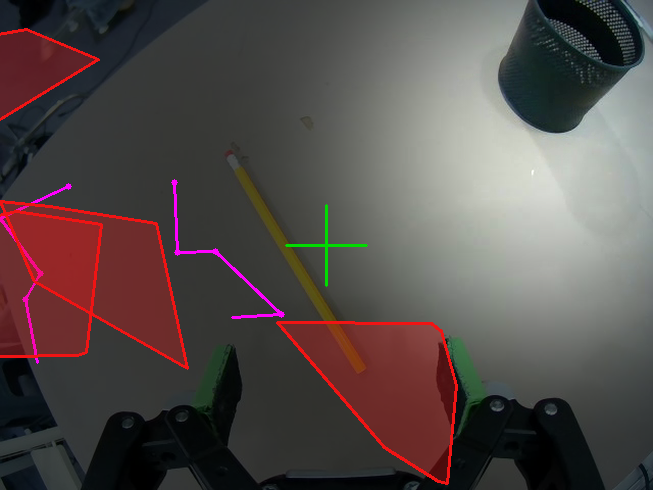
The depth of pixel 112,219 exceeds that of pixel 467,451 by 20.7 cm.
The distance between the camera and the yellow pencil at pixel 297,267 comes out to 24.8 cm.
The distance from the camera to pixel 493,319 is 23.0 cm.
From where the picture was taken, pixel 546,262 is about 22.8 cm away.
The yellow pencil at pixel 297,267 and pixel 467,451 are 18.3 cm apart.
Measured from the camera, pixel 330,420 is 24.0 cm away.
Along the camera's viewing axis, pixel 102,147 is 29.5 cm out.
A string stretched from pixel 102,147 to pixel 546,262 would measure 38.5 cm.
